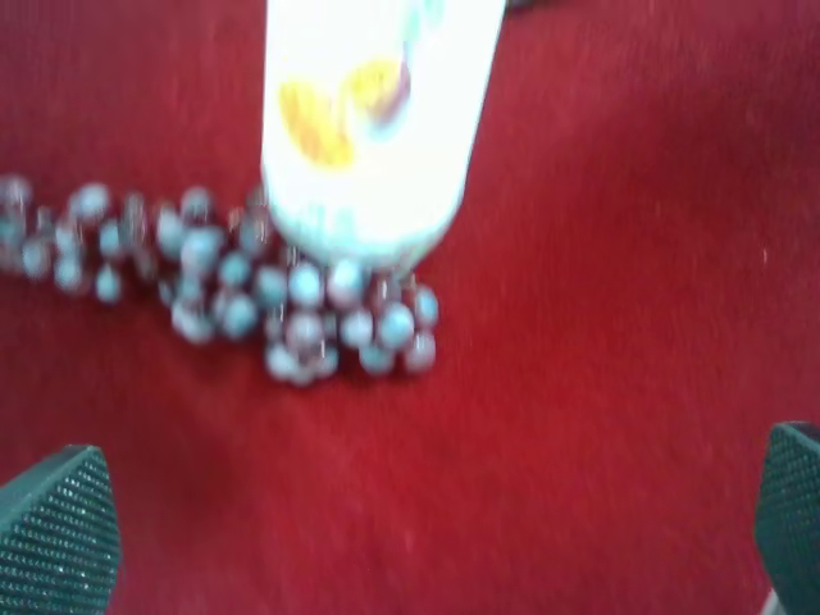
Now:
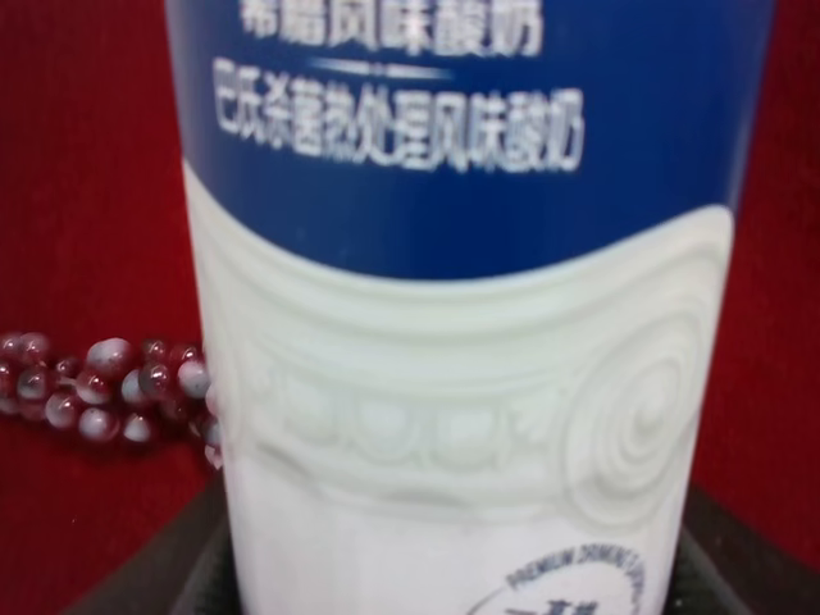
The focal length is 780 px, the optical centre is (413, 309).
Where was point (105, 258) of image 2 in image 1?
[93, 127]
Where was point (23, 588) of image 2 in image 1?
out of view
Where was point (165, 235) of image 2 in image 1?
[154, 112]
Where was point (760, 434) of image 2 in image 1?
[680, 348]
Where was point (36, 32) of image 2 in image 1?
out of view
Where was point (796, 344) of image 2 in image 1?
[722, 272]
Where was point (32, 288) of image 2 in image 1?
[18, 148]
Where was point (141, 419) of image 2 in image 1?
[114, 275]
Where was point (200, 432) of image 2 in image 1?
[169, 294]
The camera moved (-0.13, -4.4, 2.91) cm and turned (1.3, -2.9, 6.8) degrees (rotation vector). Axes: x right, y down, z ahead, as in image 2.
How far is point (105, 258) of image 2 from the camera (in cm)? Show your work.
Same point in image 1: (93, 127)
Lens distortion: small
Without the rotation = (93, 127) rotated by (-1.3, 2.9, -6.8) degrees = (122, 185)
Disparity in y = 185 - 258 = -73 px
Pixels from centre = 185 - 309 = -124 px
Depth = (focal length * move down - pixels from centre * move ahead) / disparity = (780 * (-4.4) - (-124) * 2.91) / (-73) = (-3432 - (-360.84)) / (-73) = -3071.16 / (-73) = 42.1 cm
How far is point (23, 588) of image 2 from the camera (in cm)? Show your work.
Same point in image 1: out of view, so can't triangulate
Depth ~ 39.9 cm
